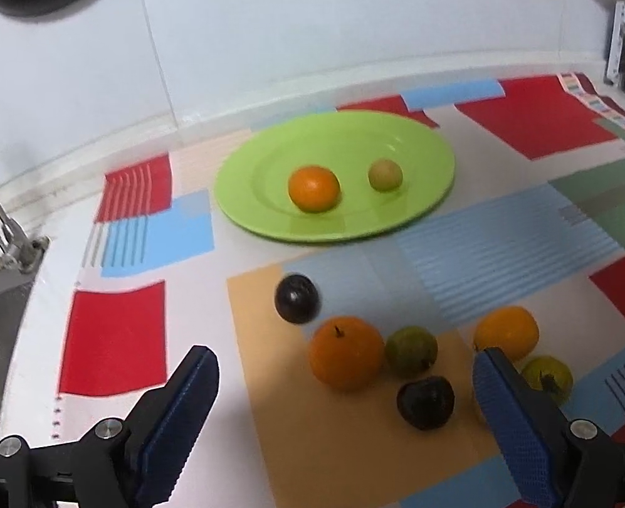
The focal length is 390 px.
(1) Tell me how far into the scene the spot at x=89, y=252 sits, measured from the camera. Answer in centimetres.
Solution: Around 30.7 cm
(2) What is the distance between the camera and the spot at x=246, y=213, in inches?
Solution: Around 12.0 in
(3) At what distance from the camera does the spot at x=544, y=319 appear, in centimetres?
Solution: Around 20.6 cm
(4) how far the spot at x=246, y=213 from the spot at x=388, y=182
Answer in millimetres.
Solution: Around 117 mm
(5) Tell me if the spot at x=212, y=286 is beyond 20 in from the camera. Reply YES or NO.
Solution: NO
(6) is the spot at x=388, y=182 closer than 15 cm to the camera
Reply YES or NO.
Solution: NO
